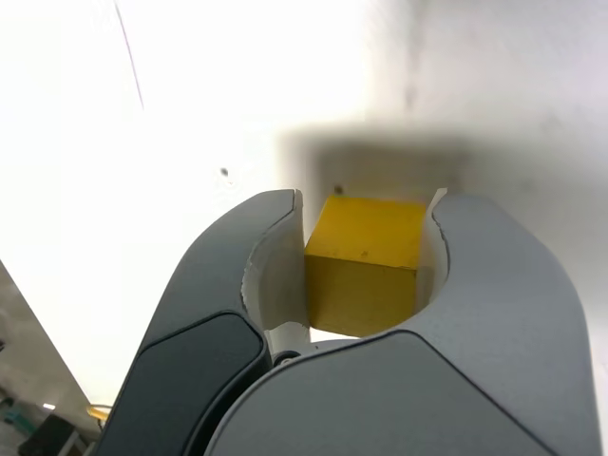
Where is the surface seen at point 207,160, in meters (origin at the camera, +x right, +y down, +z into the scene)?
(-0.047, -0.035, 0.188)

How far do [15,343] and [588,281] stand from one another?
284.7cm

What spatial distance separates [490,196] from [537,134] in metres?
0.03

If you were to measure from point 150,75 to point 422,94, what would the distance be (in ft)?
0.39

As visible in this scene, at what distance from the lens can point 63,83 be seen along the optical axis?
18.1cm

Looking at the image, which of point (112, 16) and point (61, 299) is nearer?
point (112, 16)

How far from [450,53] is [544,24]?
0.03 metres

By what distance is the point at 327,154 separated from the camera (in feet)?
0.56

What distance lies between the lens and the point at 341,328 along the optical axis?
0.431ft

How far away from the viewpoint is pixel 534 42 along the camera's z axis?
12.5cm

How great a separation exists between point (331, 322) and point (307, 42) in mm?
106

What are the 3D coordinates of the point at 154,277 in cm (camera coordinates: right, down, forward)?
(-10.3, 3.5, 25.9)

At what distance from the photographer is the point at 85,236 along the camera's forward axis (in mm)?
250

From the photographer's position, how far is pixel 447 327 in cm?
6.3

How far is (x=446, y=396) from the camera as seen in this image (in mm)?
53

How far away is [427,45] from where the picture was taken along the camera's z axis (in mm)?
133

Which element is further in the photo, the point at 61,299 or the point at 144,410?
the point at 61,299

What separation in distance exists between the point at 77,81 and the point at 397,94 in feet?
0.50

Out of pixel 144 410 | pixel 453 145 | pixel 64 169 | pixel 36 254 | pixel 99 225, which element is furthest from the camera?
pixel 36 254

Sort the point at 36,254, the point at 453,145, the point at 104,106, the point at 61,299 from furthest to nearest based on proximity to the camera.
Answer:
the point at 61,299 > the point at 36,254 > the point at 104,106 > the point at 453,145

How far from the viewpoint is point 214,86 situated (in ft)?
0.54

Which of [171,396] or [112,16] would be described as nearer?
[171,396]

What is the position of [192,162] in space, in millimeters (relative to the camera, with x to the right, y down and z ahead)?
(-56, -34, 191)
